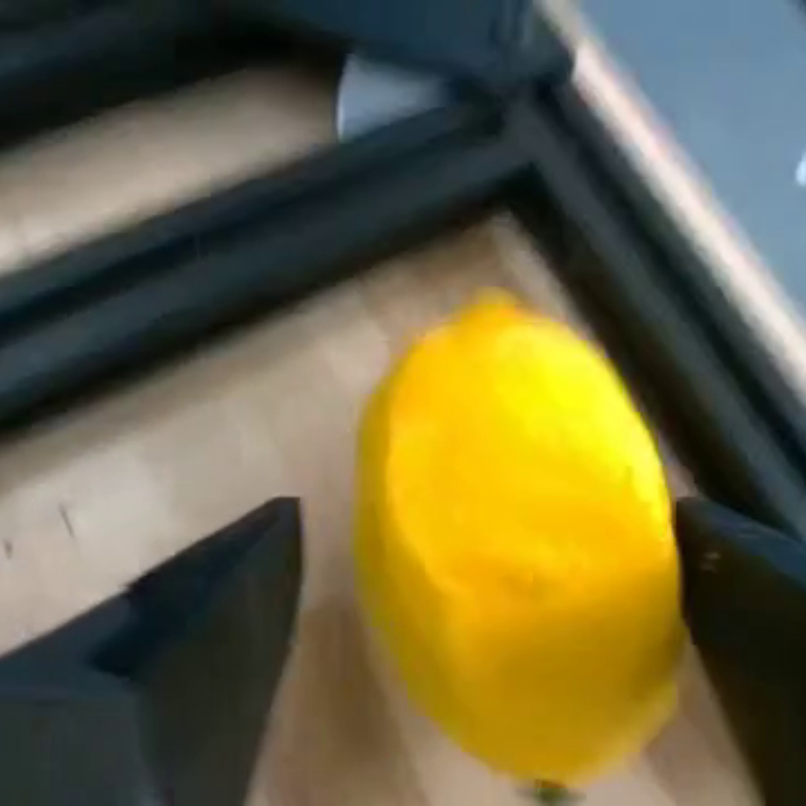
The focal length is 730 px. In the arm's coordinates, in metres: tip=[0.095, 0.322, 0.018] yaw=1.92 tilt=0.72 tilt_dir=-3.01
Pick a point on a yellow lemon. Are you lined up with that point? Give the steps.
Yellow lemon: at (520, 538)
Spot straight below the gripper: (497, 535)
Gap right in the image ≈ -0.004 m
Gap up in the image ≈ -0.005 m
Image right, in the arm's axes = (cos(yaw), sin(yaw)) = (cos(1.92), sin(1.92)) = (-0.342, 0.940)
Image up, in the arm's axes = (-sin(yaw), cos(yaw)) = (-0.940, -0.342)
Move = gap right × image right + gap up × image up = -0.004 × (-0.342, 0.940) + (-0.005) × (-0.940, -0.342) = (0.006, -0.002) m
Goal = tip + move = (0.095, 0.322) + (0.006, -0.002) = (0.101, 0.320) m
Distance to move = √(0.006² + (-0.002)²) = 0.006 m
Lined up (within 0.02 m)? 0.006 < 0.02, so yes
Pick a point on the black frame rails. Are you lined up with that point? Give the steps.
Black frame rails: at (225, 247)
Spot straight below the gripper: (497, 535)
Gap right in the image ≈ -0.046 m
Gap up in the image ≈ 0.050 m
Image right, in the arm's axes = (cos(yaw), sin(yaw)) = (cos(1.92), sin(1.92)) = (-0.342, 0.940)
Image up, in the arm's axes = (-sin(yaw), cos(yaw)) = (-0.940, -0.342)
Move = gap right × image right + gap up × image up = -0.046 × (-0.342, 0.940) + 0.050 × (-0.940, -0.342) = (-0.031, -0.060) m
Goal = tip + move = (0.095, 0.322) + (-0.031, -0.060) = (0.064, 0.262) m
Distance to move = √((-0.031)² + (-0.060)²) = 0.068 m
Lined up (within 0.02 m)? 0.068 ≥ 0.02, so no
